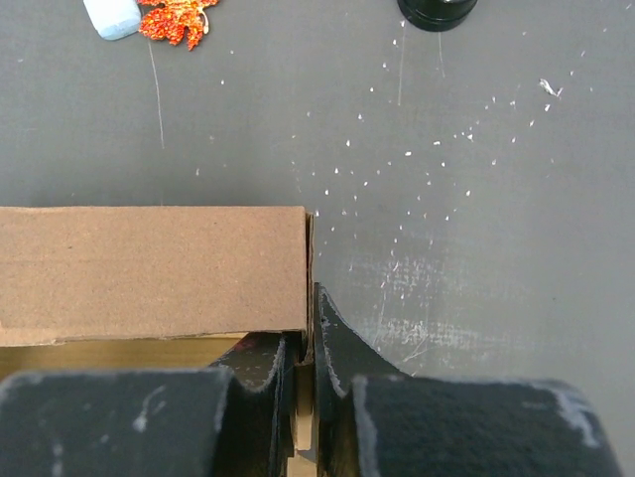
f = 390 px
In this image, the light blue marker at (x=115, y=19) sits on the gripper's left.
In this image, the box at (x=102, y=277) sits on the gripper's left.
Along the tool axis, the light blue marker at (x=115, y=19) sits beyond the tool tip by 12.4cm.
